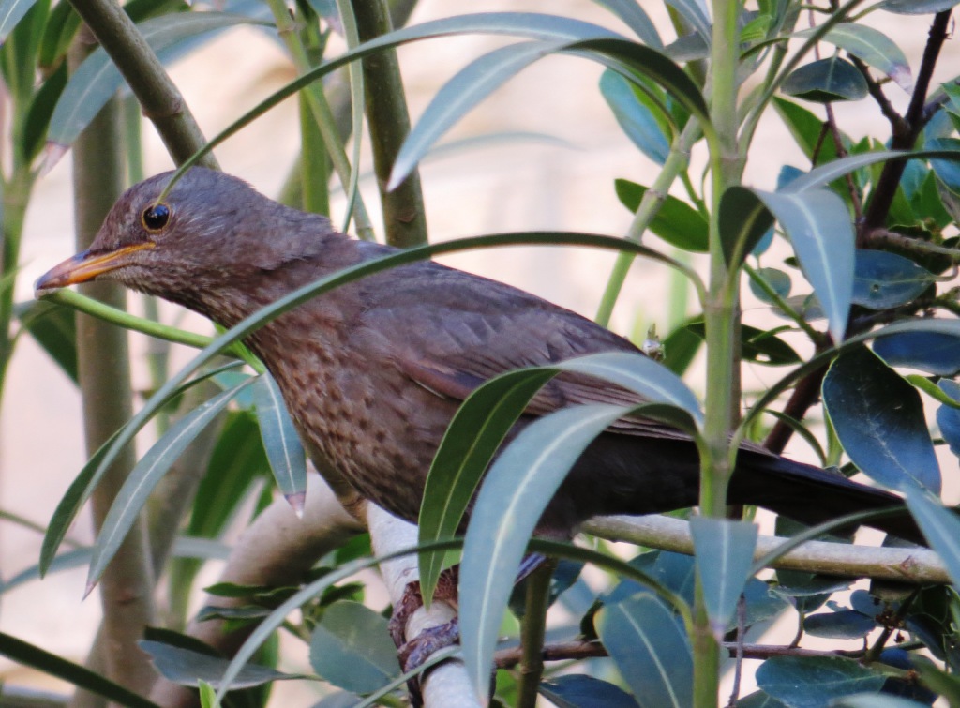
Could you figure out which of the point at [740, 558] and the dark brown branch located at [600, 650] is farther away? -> The dark brown branch located at [600, 650]
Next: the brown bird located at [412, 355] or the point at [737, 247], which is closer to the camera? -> The point at [737, 247]
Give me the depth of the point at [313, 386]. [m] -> Around 0.47m
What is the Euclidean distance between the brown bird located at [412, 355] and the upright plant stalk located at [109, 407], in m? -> Around 0.12m
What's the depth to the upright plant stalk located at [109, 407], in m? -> Around 0.54m
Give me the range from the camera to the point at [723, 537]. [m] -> Around 0.30m
